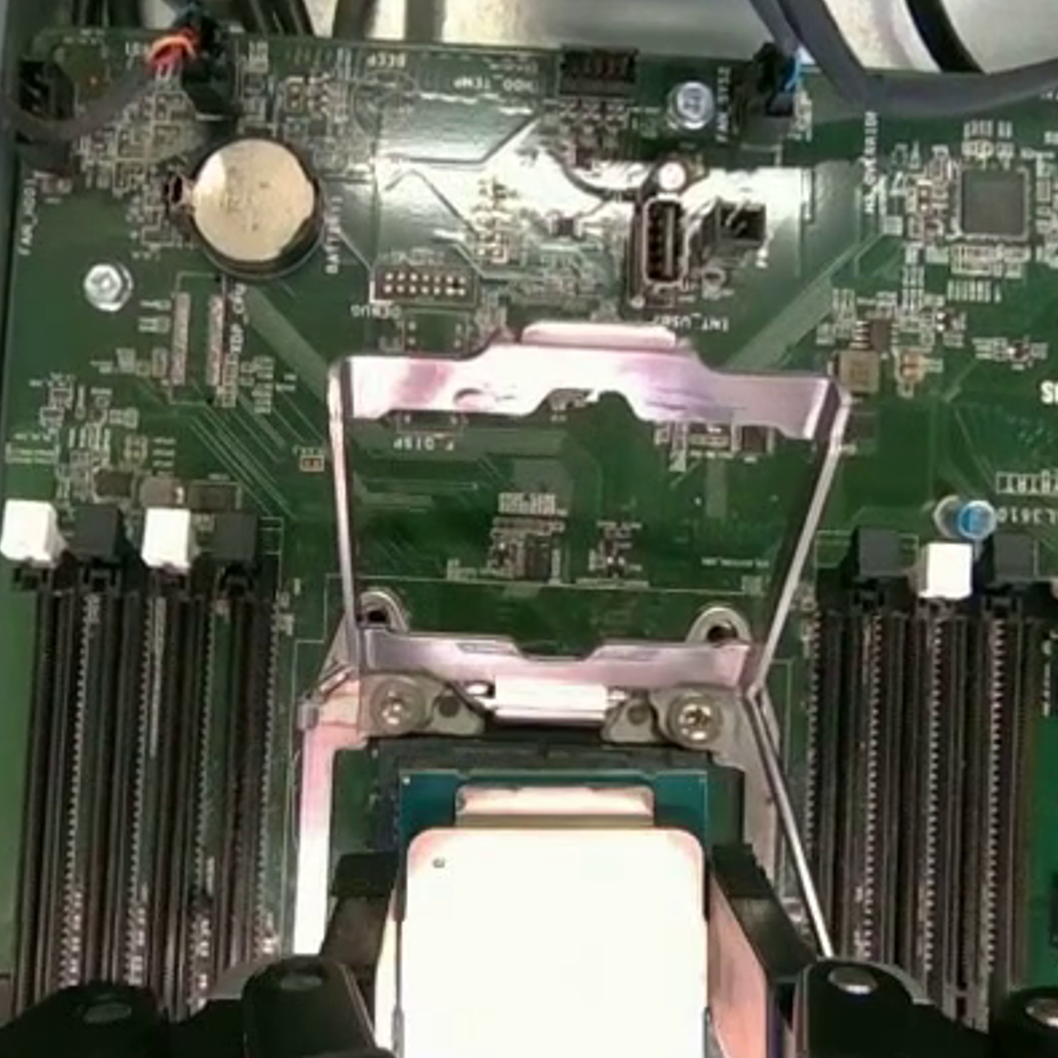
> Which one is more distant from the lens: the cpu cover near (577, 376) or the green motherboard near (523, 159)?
green motherboard
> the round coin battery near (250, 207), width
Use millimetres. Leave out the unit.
19
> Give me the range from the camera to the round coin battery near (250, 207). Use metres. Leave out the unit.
0.168
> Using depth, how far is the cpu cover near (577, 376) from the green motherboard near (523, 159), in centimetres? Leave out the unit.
6.7
